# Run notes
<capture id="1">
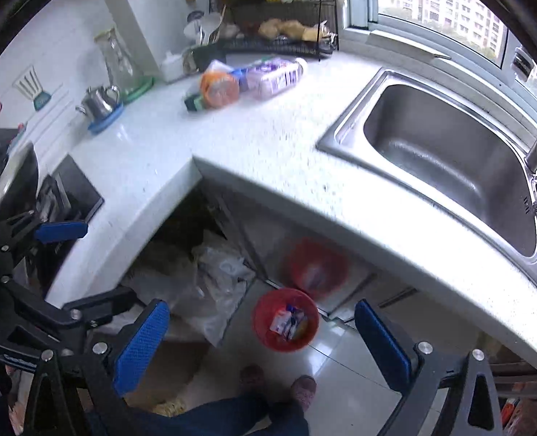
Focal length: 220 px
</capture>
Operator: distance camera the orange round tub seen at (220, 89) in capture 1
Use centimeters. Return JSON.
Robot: {"value_cm": 34.8}
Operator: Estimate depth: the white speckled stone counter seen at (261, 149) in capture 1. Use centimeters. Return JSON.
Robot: {"value_cm": 30.1}
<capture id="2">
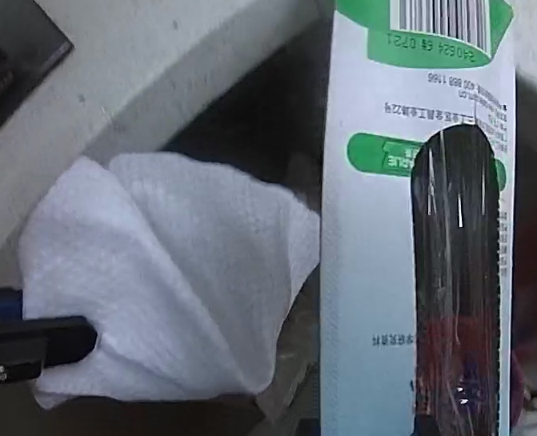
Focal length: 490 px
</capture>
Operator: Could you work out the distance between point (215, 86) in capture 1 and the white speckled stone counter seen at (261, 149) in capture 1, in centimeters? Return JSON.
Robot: {"value_cm": 16.8}
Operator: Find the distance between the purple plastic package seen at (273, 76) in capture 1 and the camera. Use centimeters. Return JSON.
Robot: {"value_cm": 34.0}
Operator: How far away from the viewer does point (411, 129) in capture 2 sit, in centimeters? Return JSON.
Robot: {"value_cm": 11.3}
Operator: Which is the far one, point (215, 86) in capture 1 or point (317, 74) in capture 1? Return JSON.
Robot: {"value": "point (317, 74) in capture 1"}
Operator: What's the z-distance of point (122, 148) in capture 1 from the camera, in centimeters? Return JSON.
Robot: {"value_cm": 38.5}
